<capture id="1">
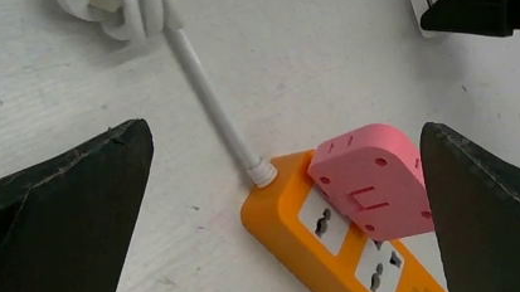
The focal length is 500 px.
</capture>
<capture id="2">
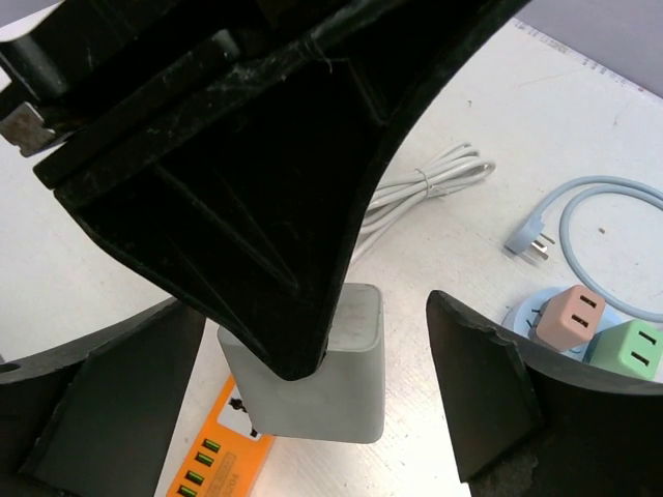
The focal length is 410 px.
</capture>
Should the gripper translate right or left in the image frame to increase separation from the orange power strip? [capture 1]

left

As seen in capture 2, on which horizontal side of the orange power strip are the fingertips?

right

